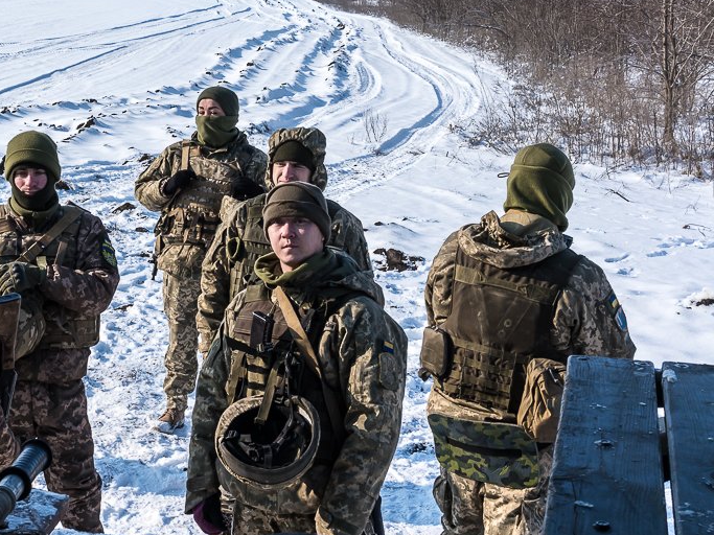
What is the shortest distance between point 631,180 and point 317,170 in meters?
8.99

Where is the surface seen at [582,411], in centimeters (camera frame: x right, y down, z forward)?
(44, 28, 235)

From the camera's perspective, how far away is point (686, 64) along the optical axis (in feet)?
54.0

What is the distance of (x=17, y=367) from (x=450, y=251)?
2.17 metres

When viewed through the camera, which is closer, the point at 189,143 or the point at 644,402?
the point at 644,402

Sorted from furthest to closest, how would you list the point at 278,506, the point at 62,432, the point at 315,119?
the point at 315,119, the point at 62,432, the point at 278,506

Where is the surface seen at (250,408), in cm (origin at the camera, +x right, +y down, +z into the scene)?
(-37, 48, 403)

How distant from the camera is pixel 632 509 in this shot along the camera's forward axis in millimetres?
1959

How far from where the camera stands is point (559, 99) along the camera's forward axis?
20632 mm

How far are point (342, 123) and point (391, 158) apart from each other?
8.91 ft

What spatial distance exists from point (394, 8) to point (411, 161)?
36.4 meters

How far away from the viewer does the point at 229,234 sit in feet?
21.9

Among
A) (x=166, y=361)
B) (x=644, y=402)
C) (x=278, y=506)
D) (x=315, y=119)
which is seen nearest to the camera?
(x=644, y=402)

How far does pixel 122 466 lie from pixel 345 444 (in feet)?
8.45

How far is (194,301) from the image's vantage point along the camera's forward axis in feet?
24.5

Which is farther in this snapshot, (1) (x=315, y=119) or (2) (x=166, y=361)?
(1) (x=315, y=119)

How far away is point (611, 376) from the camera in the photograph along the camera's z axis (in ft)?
8.30

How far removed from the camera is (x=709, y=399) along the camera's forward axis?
2437 millimetres

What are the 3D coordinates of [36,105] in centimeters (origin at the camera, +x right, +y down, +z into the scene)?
(-473, -240, 1678)

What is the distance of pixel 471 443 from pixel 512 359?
38 centimetres

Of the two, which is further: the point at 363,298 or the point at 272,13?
the point at 272,13

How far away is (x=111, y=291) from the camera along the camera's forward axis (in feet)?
18.8

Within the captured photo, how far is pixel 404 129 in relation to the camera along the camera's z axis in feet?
59.9
